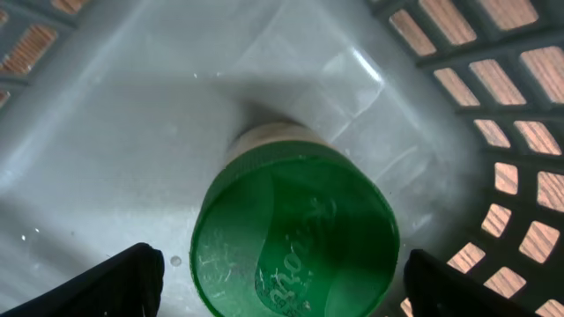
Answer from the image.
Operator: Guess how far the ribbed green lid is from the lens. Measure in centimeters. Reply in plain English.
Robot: About 8.7 centimeters from the camera.
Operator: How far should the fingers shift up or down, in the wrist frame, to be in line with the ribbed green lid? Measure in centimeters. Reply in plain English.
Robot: 0.9 centimeters up.
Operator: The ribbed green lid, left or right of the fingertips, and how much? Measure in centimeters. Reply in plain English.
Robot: Should be 0.5 centimeters to the right.
